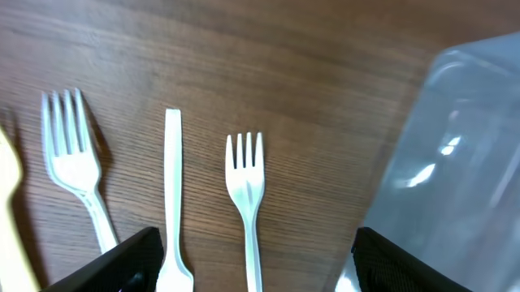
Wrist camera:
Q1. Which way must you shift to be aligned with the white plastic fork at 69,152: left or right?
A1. For the white plastic fork at 69,152, it's left.

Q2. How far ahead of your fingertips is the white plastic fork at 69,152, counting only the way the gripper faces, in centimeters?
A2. 7.1 centimeters from the fingertips.

